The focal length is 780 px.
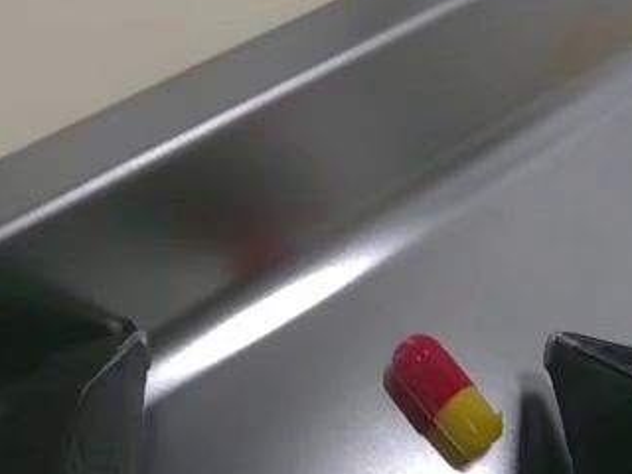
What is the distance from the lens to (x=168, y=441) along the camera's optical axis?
0.104 meters

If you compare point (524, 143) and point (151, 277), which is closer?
point (151, 277)

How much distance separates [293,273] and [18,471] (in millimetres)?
66

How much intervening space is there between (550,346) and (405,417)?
0.075ft

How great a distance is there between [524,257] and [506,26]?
0.040 metres

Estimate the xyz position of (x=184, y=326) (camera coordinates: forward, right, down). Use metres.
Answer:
(0.113, -0.019, 0.013)

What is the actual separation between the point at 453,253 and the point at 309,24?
0.043 meters

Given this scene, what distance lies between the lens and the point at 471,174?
0.453 ft

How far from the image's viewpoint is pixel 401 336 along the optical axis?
11.9 centimetres

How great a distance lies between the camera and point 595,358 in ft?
0.320

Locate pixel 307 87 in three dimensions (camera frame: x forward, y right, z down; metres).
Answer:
(0.108, -0.001, -0.020)

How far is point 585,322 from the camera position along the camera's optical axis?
0.124 meters

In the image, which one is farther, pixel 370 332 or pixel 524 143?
pixel 524 143

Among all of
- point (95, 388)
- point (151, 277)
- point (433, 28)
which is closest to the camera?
point (95, 388)

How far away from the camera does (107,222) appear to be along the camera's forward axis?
0.301 ft

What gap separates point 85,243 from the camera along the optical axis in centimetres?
9.1

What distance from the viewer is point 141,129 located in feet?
0.309

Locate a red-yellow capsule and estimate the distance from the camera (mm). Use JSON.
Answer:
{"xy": [443, 399], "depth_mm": 108}
